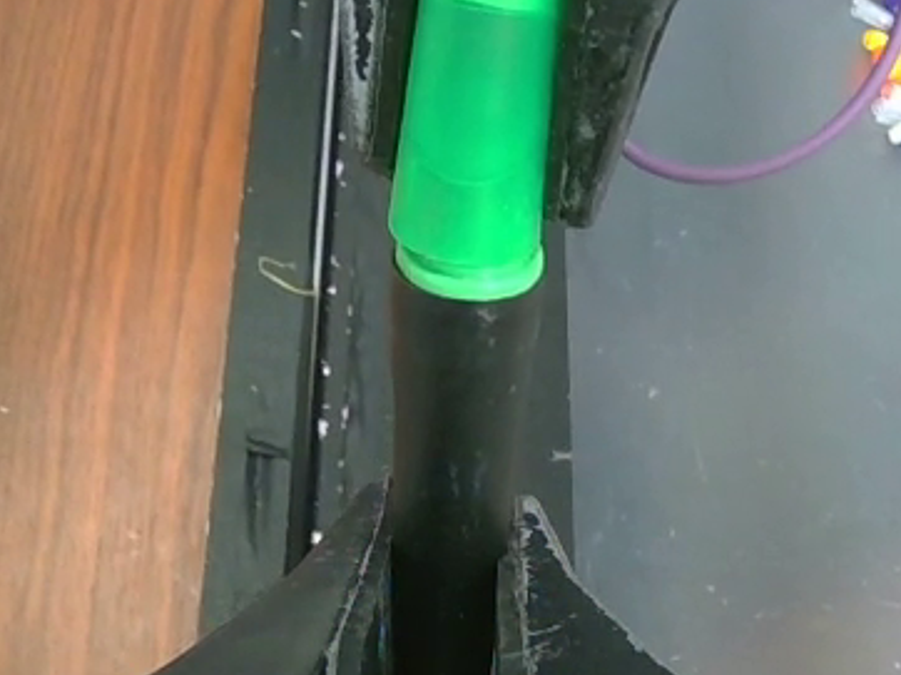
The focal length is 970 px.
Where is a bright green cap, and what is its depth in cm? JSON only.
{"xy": [474, 133], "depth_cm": 9.3}
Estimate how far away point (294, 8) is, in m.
0.431
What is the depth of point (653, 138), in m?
0.513
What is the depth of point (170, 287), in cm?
36.0
